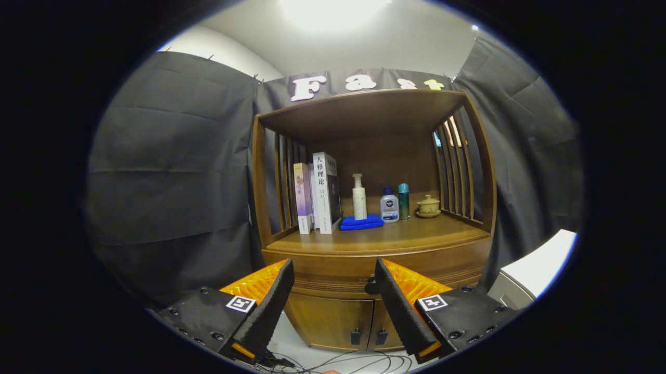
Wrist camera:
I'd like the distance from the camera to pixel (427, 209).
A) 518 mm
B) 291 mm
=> A
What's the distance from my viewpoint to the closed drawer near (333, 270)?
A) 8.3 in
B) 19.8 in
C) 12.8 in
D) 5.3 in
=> C
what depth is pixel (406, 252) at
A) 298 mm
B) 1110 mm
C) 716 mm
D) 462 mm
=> A
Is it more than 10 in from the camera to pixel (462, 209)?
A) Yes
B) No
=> A
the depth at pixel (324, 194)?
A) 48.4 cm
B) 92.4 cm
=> A
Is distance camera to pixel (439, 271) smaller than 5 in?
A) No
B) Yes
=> A
